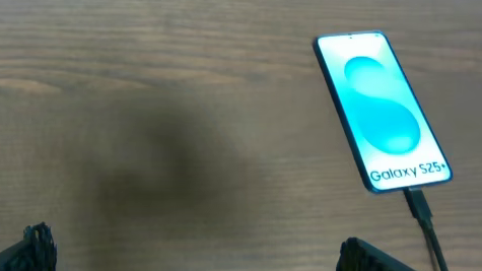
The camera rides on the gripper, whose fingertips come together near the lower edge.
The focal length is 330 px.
Q: how far ahead along the gripper direction is the phone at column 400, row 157
Report lengths in millimeters.
A: The approach-axis offset between the TCP and the phone is 170 mm.
Q: Figure out whether the phone lies left or right of the hand.
A: The phone lies to the gripper's right.
